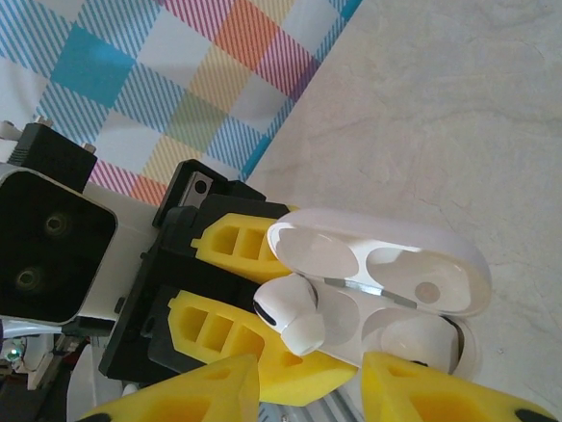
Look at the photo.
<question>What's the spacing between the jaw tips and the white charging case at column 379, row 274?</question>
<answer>About 1.2 inches.</answer>
